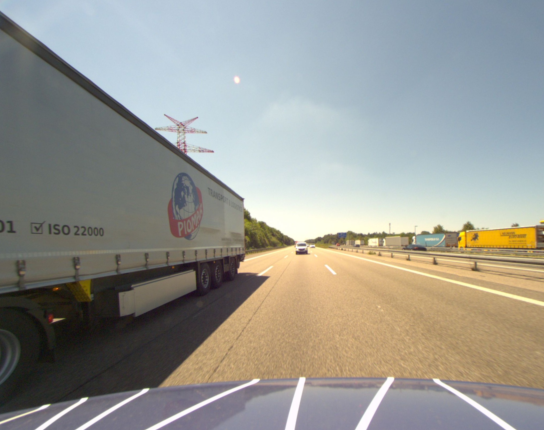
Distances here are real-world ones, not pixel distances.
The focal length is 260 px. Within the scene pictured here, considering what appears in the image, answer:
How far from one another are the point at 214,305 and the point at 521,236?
140 ft

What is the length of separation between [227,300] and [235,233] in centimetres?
460

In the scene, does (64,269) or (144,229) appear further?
(144,229)

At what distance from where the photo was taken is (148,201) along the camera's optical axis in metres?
5.61

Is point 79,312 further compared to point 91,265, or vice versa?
point 79,312

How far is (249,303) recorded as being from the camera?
7.30 m

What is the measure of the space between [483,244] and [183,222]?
48.3 metres

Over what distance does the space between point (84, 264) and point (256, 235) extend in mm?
64296

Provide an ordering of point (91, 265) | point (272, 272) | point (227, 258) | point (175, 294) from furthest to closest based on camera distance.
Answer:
point (272, 272) > point (227, 258) > point (175, 294) > point (91, 265)

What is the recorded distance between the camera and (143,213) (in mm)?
5421

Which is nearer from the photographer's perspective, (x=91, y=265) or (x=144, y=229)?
(x=91, y=265)

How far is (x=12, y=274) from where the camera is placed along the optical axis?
300 cm

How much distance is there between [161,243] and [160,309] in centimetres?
141

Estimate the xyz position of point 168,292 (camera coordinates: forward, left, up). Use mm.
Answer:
(6068, 2330, -1776)

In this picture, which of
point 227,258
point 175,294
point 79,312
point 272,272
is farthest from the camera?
point 272,272

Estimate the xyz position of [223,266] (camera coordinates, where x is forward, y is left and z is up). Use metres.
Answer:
(10.30, 1.87, -2.01)

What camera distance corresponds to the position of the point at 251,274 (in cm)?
1476

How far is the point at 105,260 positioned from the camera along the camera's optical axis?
4218 millimetres

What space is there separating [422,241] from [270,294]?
63963mm

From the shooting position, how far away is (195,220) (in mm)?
7950

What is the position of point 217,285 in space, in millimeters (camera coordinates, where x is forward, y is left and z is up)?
(9315, 1909, -2531)

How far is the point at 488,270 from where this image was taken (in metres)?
11.6

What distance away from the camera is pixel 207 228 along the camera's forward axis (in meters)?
8.68
